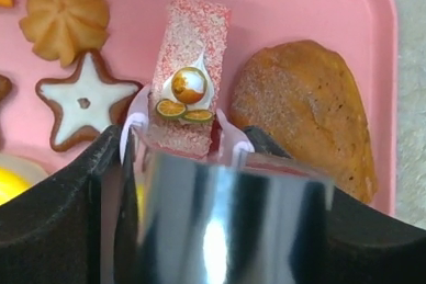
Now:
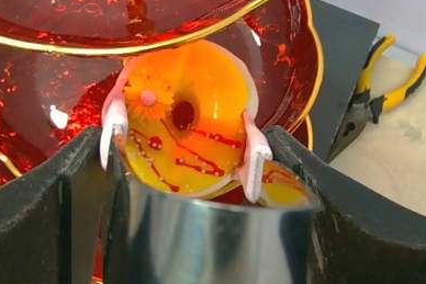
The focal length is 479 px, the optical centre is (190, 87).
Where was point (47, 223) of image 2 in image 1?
on the gripper
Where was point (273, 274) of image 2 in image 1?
moved
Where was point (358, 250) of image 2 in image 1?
on the gripper
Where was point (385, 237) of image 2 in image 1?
on the gripper
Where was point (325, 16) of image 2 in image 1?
out of view
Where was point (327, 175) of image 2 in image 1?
on the gripper
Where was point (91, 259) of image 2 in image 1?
on the gripper
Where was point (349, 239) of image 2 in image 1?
on the gripper
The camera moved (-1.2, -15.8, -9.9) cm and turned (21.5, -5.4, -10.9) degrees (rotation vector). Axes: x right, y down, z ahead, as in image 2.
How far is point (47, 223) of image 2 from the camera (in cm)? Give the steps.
Same point in image 1: it moves with the camera, so can't triangulate
Depth by eye ≈ 8.7 cm
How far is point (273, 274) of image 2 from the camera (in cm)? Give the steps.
Same point in image 1: it moved, so can't triangulate
Depth by eye ≈ 8.7 cm
